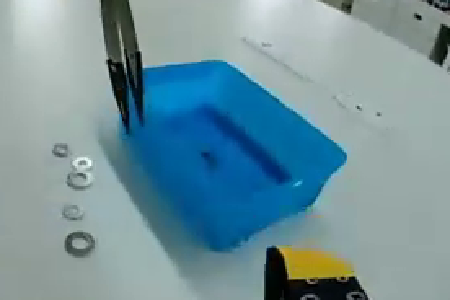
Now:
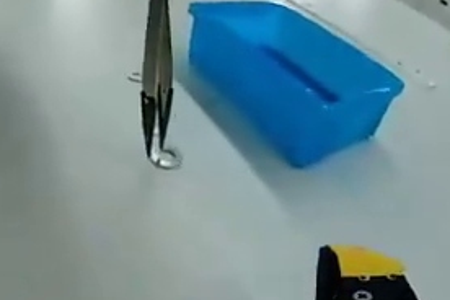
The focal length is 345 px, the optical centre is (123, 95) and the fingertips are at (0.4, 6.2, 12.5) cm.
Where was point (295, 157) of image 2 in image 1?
[218, 242]
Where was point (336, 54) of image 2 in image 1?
[278, 120]
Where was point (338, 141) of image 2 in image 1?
[270, 216]
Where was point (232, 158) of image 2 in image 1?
[152, 246]
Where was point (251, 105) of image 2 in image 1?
[178, 185]
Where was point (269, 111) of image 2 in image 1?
[193, 196]
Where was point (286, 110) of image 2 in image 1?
[206, 198]
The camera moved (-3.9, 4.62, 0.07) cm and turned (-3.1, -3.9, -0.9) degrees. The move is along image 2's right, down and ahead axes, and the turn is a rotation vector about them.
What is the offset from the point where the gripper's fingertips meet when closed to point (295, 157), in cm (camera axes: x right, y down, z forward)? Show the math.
Match in image 1: (218, 242)
Lens distortion: too large to triangulate
Estimated depth ~ 20.2 cm
Right of the camera ~ 11.2 cm
Down from the camera ~ 4.0 cm
From the fingertips = (right, down, depth) - fingertips = (11.2, 4.0, 20.2) - (0.4, 6.2, 12.5) = (10.8, -2.2, 7.7) cm
If I closed now, would that point be between the fingertips? no
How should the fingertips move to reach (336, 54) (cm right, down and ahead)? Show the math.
Match in image 1: (278, 120)
Lens distortion: too large to triangulate
Estimated depth ~ 27.1 cm
Right of the camera ~ 19.5 cm
Down from the camera ~ -3.7 cm
From the fingertips = (right, down, depth) - fingertips = (19.5, -3.7, 27.1) - (0.4, 6.2, 12.5) = (19.1, -9.9, 14.6) cm
If I closed now, would that point be between the fingertips? no
